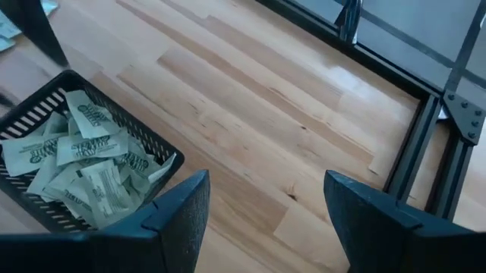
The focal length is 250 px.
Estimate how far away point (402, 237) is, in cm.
6.0
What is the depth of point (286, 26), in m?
0.377
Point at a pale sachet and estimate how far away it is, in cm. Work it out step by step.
Location: (96, 125)
Edges: (77, 122), (100, 107)
Size in the image = √((100 - 77)² + (122 - 107)²) = 27 px
Real size ≈ 2.6 cm
Distance = focal length · real size / size in the image = 250 · 2.6 / 27 = 24.1 cm
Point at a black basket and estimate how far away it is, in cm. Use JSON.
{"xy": [24, 118], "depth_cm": 23.9}
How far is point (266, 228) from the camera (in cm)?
26.9
